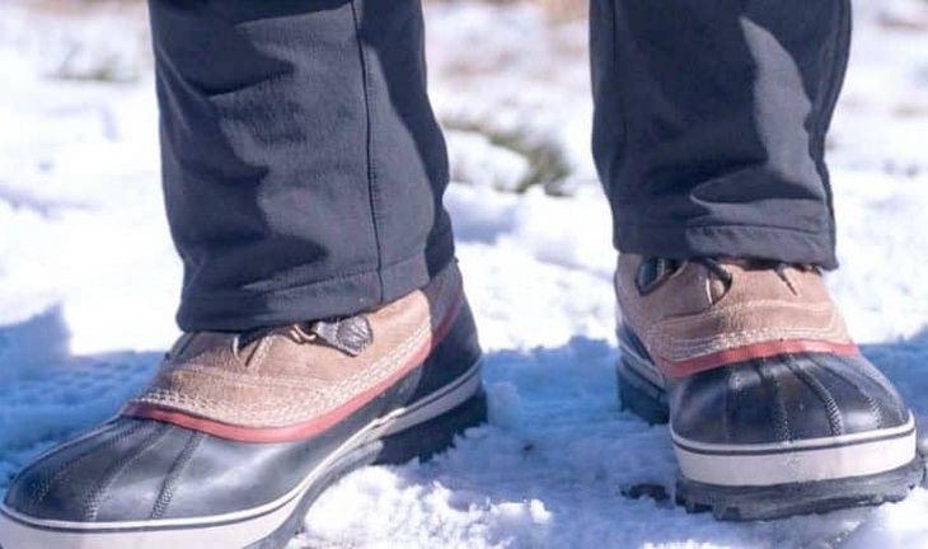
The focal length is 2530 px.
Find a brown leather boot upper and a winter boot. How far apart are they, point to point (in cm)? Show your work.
Brown leather boot upper: at (296, 369), depth ≈ 138.0 cm
Winter boot: at (760, 389), depth ≈ 134.0 cm
Offset across the image ≈ 24.8 cm
Depth offset = 138.0 - 134.0 = 4.0 cm
Total distance = √(offset across the image² + depth offset²) = √(24.8² + 4.0²) = 25.1 cm
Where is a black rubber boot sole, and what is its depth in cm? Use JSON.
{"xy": [769, 494], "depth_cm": 132.3}
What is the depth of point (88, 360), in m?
1.684
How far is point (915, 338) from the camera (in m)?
1.651
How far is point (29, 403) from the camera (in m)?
1.601
